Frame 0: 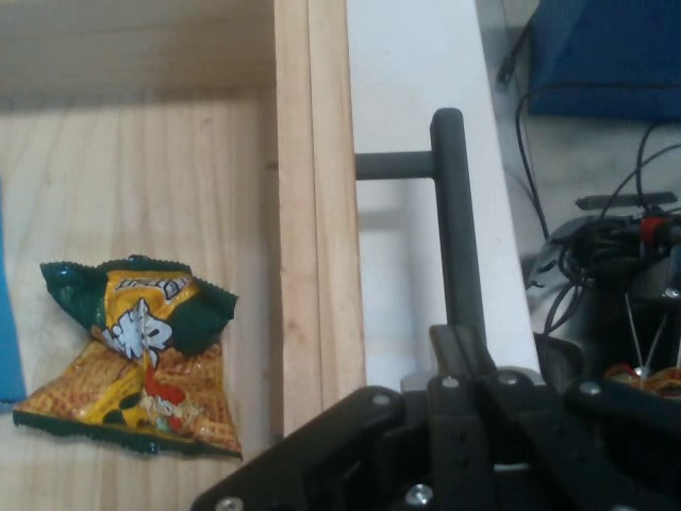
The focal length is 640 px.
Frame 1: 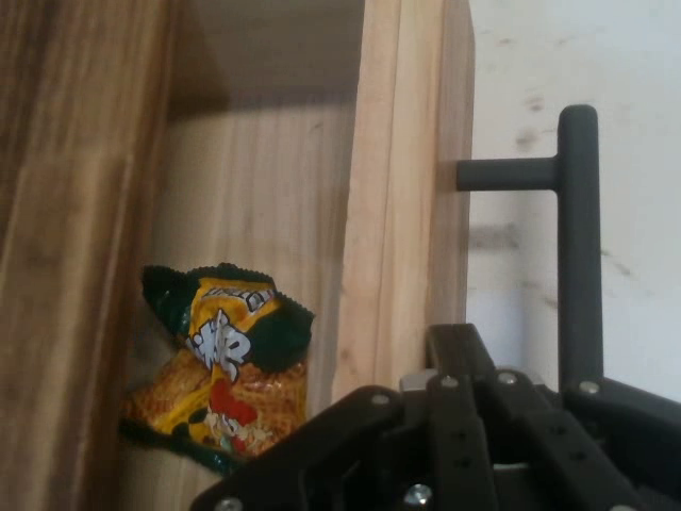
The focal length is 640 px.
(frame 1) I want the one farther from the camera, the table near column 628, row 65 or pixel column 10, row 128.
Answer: table near column 628, row 65
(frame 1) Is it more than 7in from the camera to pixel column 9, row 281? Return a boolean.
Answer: true
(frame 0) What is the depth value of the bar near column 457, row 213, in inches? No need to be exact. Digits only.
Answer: 12
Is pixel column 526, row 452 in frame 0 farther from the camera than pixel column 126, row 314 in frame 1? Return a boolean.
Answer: false
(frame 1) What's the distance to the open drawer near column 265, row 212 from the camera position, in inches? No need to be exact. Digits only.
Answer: 13
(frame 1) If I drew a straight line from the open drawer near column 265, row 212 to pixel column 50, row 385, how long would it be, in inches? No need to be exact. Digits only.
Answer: 6
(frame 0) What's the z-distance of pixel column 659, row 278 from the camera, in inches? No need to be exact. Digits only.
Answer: 25
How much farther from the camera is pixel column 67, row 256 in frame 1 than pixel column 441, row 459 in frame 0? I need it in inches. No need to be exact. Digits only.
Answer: 5
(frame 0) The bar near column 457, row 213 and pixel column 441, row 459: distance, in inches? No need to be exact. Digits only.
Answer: 8
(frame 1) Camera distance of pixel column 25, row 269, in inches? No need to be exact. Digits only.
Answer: 9
